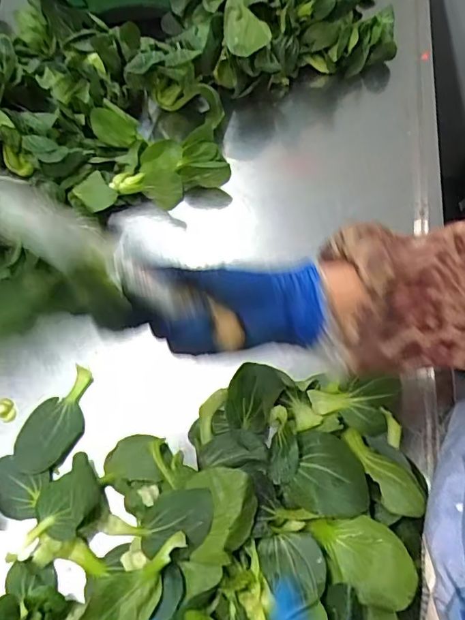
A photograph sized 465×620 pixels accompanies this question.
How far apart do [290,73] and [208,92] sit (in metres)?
0.14

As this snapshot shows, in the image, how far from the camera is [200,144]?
0.60 metres

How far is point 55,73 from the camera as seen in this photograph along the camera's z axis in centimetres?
61.0

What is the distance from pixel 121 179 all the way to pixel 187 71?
175 millimetres

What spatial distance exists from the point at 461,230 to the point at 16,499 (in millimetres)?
429

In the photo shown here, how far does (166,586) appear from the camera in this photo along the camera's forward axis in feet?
1.24

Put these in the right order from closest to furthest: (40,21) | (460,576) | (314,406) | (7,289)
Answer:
(460,576)
(314,406)
(7,289)
(40,21)

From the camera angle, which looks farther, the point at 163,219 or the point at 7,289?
the point at 163,219

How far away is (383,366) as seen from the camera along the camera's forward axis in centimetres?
35.1

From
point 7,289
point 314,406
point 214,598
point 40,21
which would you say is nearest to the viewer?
point 214,598

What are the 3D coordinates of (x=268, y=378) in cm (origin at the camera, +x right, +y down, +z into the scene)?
(3.4, 6.4, 45.8)

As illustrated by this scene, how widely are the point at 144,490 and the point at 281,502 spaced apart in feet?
0.38

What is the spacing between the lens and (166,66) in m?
0.60

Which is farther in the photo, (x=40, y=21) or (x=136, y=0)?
(x=136, y=0)

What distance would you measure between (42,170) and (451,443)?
50.4 centimetres

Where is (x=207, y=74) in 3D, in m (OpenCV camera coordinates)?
(-0.034, -0.319, 0.663)

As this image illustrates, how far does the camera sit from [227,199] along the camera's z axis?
2.053 feet

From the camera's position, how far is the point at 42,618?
35.4cm

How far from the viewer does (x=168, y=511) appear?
39.5 centimetres

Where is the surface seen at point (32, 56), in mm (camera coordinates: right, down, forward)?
(-288, -366, 705)

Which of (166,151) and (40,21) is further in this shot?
(40,21)

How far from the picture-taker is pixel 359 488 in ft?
1.27

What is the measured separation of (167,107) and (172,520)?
0.55m
